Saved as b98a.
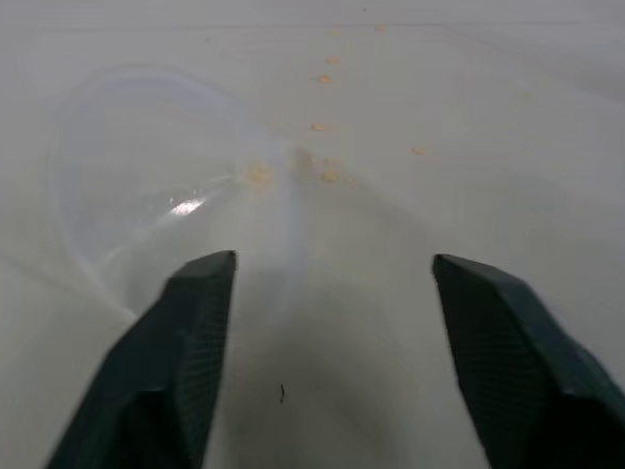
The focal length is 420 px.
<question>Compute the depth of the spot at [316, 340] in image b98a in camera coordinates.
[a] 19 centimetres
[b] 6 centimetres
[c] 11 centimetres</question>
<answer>c</answer>
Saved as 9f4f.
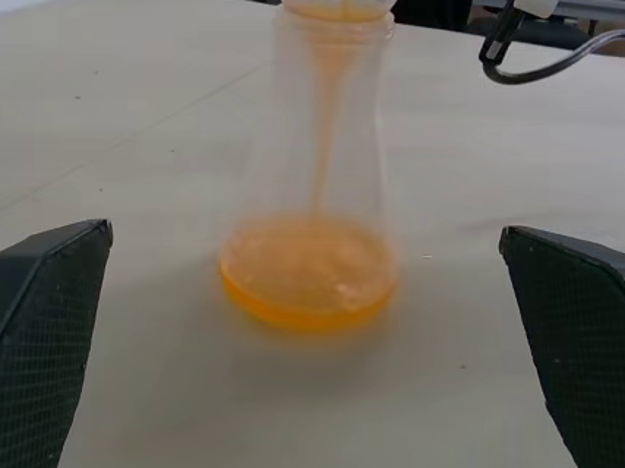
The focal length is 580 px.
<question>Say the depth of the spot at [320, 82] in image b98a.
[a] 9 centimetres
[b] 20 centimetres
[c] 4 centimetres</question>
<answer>b</answer>
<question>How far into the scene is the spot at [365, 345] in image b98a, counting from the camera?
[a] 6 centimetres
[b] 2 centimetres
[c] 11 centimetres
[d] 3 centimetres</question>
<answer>c</answer>
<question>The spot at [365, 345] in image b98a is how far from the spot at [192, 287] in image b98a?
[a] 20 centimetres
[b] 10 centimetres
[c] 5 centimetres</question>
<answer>c</answer>
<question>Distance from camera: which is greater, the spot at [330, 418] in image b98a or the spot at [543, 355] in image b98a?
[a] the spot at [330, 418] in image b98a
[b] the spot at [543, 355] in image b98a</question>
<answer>a</answer>
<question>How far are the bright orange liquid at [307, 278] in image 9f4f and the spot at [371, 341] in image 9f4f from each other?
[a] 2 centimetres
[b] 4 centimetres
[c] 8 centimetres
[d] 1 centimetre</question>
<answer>b</answer>
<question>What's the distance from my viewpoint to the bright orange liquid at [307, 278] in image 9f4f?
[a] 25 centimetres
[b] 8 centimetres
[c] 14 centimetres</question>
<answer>a</answer>
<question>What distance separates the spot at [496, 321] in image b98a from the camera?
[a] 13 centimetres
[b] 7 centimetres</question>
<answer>b</answer>
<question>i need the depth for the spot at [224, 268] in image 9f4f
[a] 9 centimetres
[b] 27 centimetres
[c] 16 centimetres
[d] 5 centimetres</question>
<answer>b</answer>
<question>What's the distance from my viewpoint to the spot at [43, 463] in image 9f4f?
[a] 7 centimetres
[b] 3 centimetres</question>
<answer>a</answer>
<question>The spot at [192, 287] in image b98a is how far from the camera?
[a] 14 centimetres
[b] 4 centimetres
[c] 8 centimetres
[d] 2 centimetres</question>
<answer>c</answer>
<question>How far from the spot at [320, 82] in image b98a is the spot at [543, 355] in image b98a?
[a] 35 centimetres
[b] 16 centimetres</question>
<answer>b</answer>
